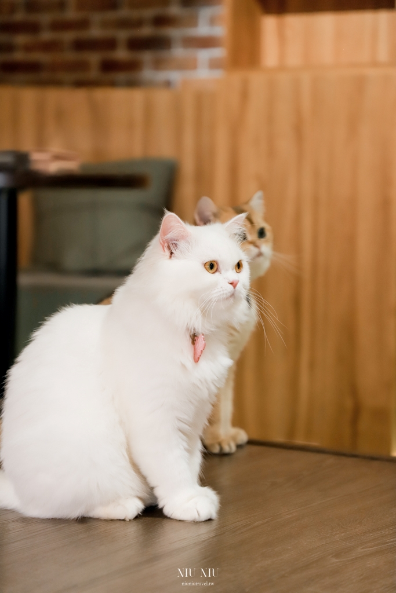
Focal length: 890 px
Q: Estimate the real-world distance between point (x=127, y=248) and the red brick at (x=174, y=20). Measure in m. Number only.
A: 1.190
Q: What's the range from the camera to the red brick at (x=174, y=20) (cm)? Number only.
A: 390.1
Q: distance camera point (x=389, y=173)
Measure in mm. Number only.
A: 3071
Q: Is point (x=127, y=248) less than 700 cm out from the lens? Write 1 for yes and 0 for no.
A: 1
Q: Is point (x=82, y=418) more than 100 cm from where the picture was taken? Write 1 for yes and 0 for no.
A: 1
